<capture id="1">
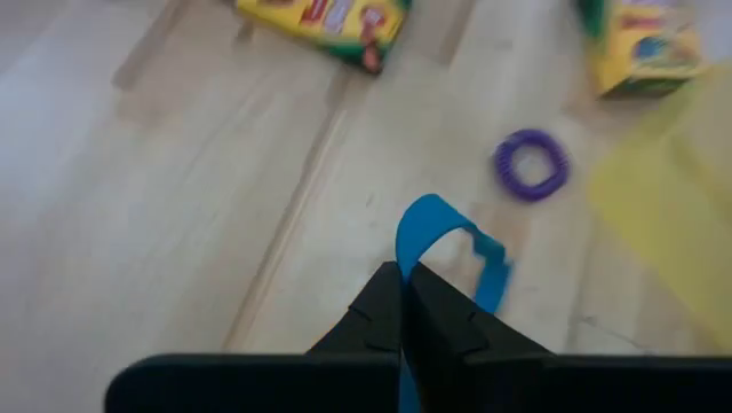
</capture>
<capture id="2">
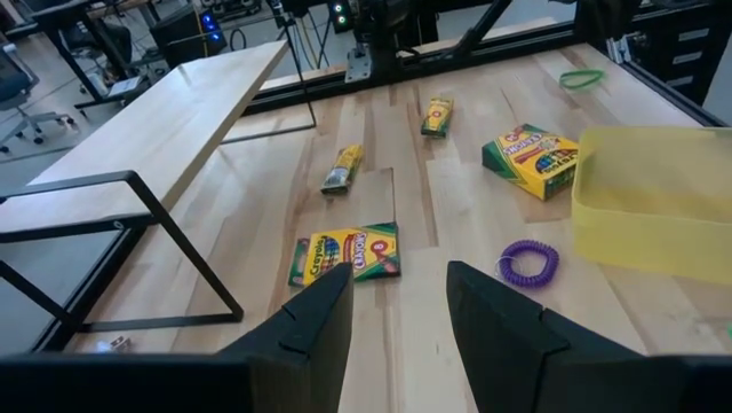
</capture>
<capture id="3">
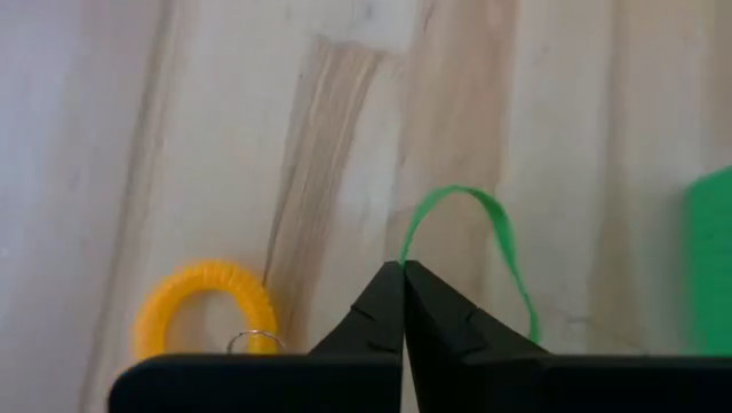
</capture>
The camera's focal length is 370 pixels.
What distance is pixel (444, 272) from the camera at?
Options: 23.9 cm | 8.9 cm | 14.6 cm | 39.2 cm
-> 14.6 cm
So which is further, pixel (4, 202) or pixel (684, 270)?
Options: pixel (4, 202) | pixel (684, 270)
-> pixel (684, 270)
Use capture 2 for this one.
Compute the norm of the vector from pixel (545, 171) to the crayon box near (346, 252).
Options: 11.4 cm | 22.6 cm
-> 22.6 cm
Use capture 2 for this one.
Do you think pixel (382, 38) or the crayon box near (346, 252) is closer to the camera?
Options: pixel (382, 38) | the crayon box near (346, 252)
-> the crayon box near (346, 252)
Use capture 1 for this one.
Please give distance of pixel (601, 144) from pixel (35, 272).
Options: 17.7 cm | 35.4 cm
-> 35.4 cm
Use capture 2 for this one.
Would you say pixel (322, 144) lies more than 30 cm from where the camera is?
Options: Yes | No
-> Yes
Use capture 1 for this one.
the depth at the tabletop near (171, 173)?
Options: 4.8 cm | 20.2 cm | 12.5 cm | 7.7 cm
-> 20.2 cm
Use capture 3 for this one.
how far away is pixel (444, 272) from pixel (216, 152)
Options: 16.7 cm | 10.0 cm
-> 10.0 cm
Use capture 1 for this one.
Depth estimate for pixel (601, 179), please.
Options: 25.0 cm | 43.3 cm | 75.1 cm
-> 25.0 cm
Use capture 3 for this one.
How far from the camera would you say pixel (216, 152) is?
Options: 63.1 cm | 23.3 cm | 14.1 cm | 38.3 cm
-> 14.1 cm
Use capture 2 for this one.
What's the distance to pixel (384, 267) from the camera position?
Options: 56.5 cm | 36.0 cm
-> 36.0 cm
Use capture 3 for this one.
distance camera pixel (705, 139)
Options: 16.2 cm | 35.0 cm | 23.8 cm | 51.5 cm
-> 16.2 cm
